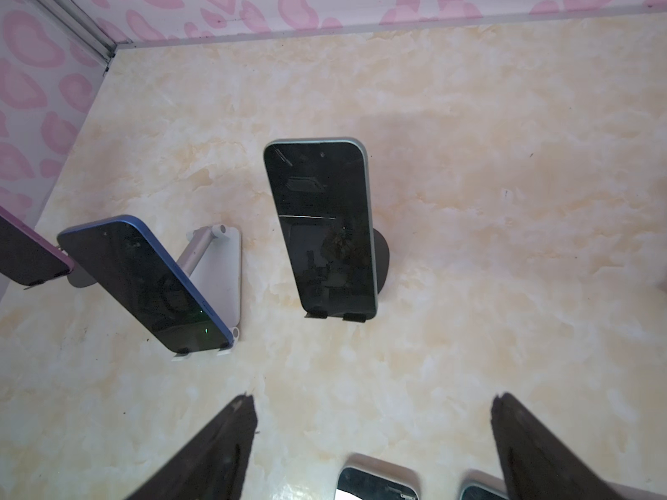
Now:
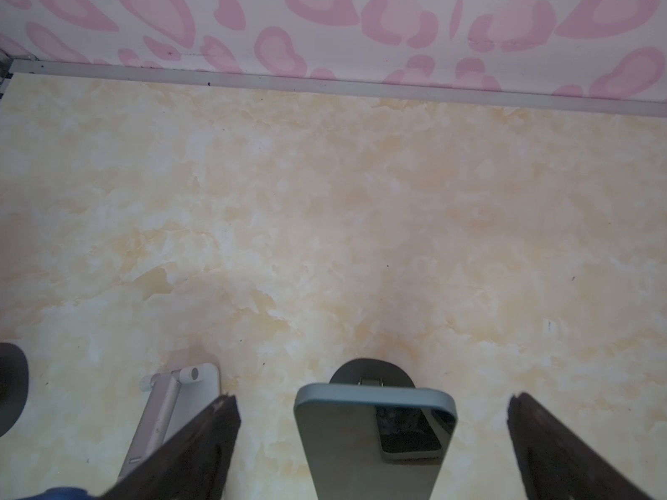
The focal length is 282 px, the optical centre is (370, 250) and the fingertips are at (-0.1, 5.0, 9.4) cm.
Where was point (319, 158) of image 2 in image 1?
[323, 82]
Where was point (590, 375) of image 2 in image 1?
[541, 231]
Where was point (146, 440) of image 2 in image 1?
[187, 258]
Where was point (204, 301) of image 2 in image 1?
[233, 188]
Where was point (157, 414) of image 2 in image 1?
[195, 246]
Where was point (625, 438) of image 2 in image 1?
[569, 280]
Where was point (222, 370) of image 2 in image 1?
[243, 234]
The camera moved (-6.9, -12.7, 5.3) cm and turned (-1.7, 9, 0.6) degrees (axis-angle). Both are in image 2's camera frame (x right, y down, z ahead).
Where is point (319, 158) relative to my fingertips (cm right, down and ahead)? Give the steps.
Same point in image 1: (323, 82)
Lens distortion: small, but non-square pixels can throw off triangulation
Depth by eye ≈ 30.3 cm
Right of the camera ≈ -5.5 cm
Down from the camera ≈ -9.3 cm
From the fingertips = (right, down, depth) − fingertips = (-5.5, -9.3, 30.3) − (-0.1, 5.0, 9.4) = (-5.4, -14.3, 20.9) cm
Is that point where the fingertips would close? no
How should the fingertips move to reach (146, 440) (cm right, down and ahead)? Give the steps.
Same point in image 1: (187, 258)
Lens distortion: small
Without the rotation = (187, 258) rotated by (1.7, -9, -0.6) degrees = (116, 253)
Parallax in y = 253 − 440 = -187 px
Pixels from centre = 253 − 250 = 3 px
Depth = (focal length × move down − pixels from centre × move ahead) / parallax = (282 × (-12.7) − 3 × 5.3) / (-187) = (-3581.4 − 15.9) / (-187) = -3597.3 / (-187) = 19.2 cm
Right of the camera ≈ -15.3 cm
Down from the camera ≈ 12.1 cm
From the fingertips = (right, down, depth) − fingertips = (-15.3, 12.1, 19.2) − (-0.1, 5.0, 9.4) = (-15.2, 7.1, 9.8) cm
Is that point where the fingertips would close? no
